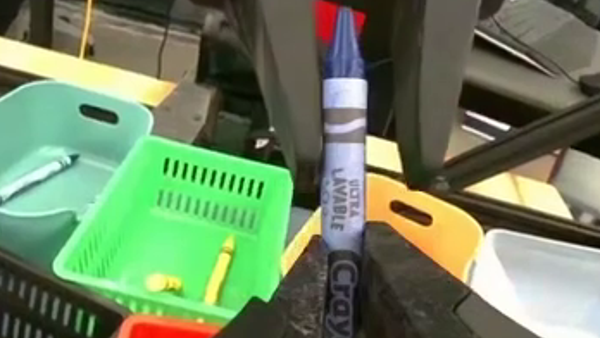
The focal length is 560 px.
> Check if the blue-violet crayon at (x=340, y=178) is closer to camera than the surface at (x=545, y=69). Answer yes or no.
yes
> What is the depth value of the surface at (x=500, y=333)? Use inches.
2.5 in
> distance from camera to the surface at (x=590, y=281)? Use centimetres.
40.1 cm
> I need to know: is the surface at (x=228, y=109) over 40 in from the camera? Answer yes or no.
no
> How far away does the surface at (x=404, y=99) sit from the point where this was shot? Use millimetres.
122 mm
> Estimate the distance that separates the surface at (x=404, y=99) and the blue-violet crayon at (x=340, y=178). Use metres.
0.030 m
